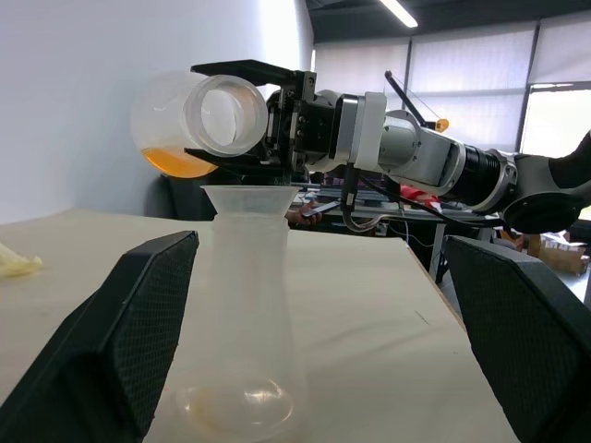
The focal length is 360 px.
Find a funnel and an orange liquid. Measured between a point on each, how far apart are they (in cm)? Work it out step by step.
Funnel: pixel (271, 200), depth: about 19.9 cm
Orange liquid: pixel (173, 161), depth: about 27.3 cm
Offset across the image: about 8.6 cm
Depth offset = 27.3 - 19.9 = 7.4 cm
Straight-line distance = sqrt(offset across the image^2 + depth offset^2) = sqrt(8.6^2 + 7.4^2) = 11.3 cm
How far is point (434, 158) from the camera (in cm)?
31.5
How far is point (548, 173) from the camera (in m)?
0.321
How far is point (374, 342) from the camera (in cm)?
35.1
